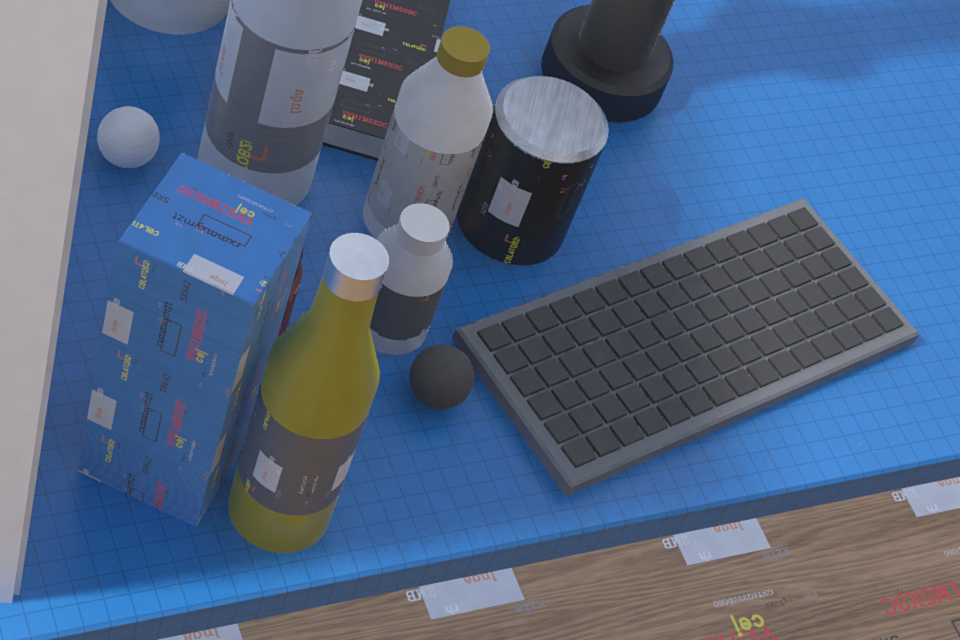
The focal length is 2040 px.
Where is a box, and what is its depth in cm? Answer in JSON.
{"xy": [189, 336], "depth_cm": 104.0}
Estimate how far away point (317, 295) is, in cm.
102.8
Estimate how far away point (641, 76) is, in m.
1.436
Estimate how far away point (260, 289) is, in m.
1.011
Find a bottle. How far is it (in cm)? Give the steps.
Location: (311, 406)
Edges: (263, 375), (368, 410)
Size in the image = sqrt((368 - 263)^2 + (410 - 375)^2) = 111 px
Actual size: about 5.8 cm
Distance = focal length * actual size / size in the image = 2040 * 5.8 / 111 = 106.6 cm
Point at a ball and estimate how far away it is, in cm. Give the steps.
Location: (441, 377)
Edges: (418, 354), (464, 399)
Size in the image = sqrt((464 - 418)^2 + (399 - 354)^2) = 64 px
Actual size: about 3.9 cm
Distance = focal length * actual size / size in the image = 2040 * 3.9 / 64 = 124.3 cm
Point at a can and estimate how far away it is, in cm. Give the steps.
Location: (532, 170)
Edges: (495, 260), (566, 82)
Size in the image = sqrt((566 - 495)^2 + (260 - 82)^2) = 192 px
Actual size: about 12.6 cm
Distance = focal length * actual size / size in the image = 2040 * 12.6 / 192 = 133.9 cm
